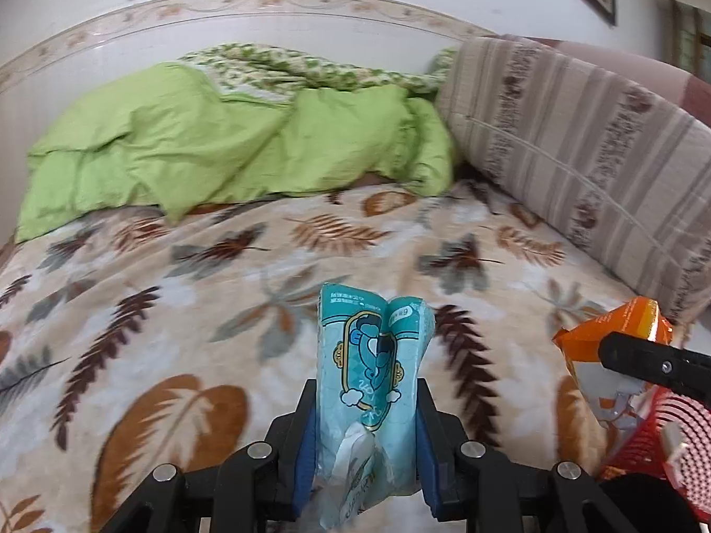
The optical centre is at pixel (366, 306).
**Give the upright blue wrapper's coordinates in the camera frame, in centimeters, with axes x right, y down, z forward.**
[0.1, 2.0, 10.3]

